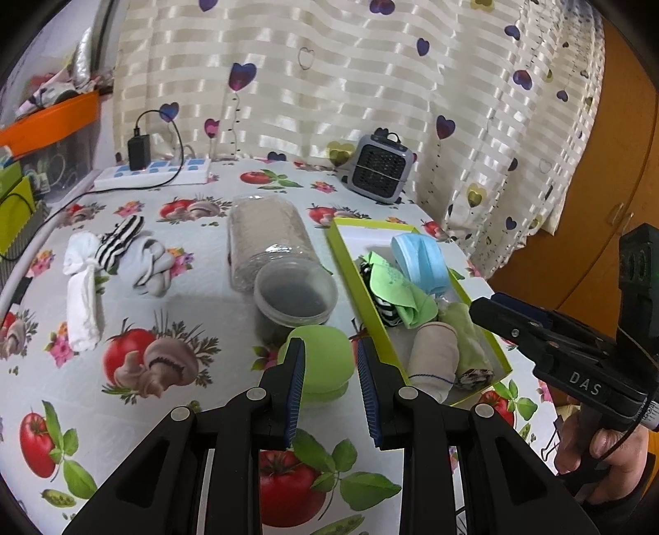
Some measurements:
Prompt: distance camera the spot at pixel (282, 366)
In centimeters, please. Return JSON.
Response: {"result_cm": 9.7}

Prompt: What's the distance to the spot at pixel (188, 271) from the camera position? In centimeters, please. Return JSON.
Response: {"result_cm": 25.9}

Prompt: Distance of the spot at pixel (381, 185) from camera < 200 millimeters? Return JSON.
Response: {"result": false}

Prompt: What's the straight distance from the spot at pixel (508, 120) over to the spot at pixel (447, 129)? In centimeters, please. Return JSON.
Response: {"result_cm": 21.9}

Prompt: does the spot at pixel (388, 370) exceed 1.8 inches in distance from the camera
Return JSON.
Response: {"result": true}

